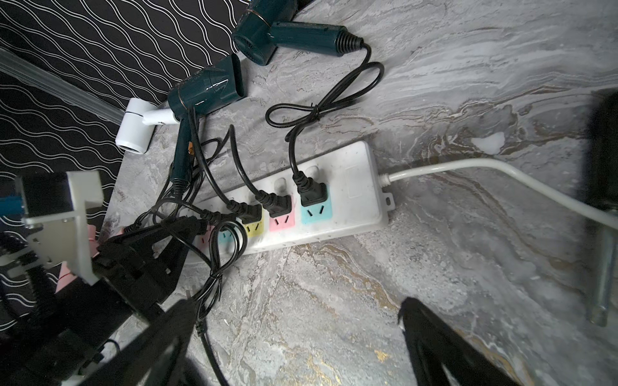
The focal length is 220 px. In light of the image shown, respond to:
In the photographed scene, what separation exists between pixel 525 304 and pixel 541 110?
136 mm

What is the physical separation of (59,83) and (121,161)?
230 mm

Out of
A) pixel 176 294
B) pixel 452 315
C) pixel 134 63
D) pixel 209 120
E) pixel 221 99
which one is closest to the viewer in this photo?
pixel 452 315

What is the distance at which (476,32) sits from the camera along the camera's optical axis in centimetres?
21.1

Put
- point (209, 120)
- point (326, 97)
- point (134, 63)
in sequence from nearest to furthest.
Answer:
point (326, 97)
point (209, 120)
point (134, 63)

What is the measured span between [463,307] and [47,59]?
0.925 m

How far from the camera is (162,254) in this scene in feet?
0.857

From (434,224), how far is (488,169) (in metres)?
0.059

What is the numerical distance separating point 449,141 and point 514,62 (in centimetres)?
8.0

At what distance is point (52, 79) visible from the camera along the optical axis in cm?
57.9

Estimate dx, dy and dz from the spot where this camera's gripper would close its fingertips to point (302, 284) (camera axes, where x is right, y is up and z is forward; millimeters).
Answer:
(-2, -44, 137)

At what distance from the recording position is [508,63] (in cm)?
18.9

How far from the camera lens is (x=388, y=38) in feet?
0.863

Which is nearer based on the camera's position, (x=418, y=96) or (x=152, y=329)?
(x=152, y=329)

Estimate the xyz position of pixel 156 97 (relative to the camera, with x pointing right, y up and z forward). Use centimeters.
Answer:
(-41.8, 24.9, 63.4)

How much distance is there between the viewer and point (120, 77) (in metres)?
0.580

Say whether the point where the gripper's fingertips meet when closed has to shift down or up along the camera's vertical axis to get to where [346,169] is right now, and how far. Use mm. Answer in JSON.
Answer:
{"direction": "up", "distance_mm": 69}

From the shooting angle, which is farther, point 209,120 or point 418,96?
point 209,120

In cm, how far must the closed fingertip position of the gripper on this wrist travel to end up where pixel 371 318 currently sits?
12.4

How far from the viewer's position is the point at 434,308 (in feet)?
0.554

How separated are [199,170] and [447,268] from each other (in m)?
0.389

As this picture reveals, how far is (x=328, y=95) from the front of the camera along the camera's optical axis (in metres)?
0.273

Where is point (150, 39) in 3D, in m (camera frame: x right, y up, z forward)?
(-0.333, 0.313, 0.485)

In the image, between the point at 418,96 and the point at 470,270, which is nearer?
the point at 470,270

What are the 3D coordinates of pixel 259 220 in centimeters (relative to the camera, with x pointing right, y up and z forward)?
(-4.5, -3.4, 24.9)

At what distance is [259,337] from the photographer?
0.788 feet

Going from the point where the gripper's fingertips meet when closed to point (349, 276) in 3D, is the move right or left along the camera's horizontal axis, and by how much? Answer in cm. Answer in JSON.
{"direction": "right", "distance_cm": 4.3}
